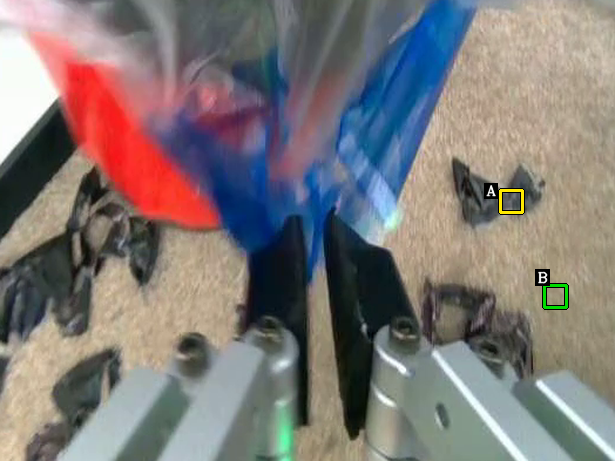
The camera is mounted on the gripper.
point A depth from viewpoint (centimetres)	37.8
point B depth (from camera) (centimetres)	34.5
